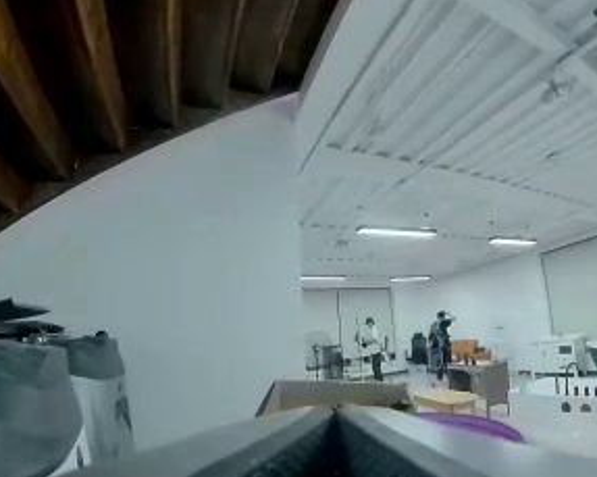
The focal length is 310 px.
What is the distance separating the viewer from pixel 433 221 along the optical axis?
4163 millimetres

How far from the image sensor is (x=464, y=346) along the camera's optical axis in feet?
15.25

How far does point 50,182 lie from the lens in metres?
1.23

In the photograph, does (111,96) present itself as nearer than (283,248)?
Yes

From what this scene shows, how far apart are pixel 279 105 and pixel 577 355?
558.0cm

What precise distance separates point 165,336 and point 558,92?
241.8 centimetres

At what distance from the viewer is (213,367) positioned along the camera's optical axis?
136.9 centimetres

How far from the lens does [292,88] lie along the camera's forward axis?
179.8 centimetres

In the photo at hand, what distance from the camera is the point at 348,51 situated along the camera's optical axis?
4.583 feet

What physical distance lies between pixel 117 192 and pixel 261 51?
3.105 ft

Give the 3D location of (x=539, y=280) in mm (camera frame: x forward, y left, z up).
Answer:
(4552, -4186, -692)

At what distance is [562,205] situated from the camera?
11.627ft

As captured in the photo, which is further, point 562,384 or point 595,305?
point 595,305

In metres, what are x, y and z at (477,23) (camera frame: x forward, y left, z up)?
(1.405, -0.962, 1.211)

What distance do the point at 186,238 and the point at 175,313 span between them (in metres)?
0.35

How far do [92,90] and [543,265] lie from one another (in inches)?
257.96

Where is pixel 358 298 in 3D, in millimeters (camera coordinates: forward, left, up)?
(5304, -1040, -1047)

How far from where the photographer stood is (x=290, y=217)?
5.620 feet

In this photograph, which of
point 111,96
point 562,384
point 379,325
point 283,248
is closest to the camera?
point 111,96

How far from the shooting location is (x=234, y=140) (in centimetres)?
164.1

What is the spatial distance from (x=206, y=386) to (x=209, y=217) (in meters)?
0.79

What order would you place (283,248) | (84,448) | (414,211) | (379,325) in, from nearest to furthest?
1. (84,448)
2. (283,248)
3. (414,211)
4. (379,325)

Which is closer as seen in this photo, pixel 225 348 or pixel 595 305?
pixel 225 348
